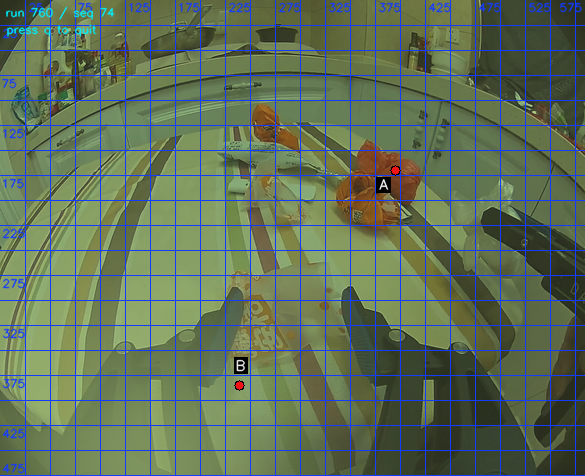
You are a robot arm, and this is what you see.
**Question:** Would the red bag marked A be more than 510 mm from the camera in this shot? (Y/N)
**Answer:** N.

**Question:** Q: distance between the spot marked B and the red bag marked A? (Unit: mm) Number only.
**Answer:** 226

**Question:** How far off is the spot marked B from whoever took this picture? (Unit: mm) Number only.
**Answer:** 96

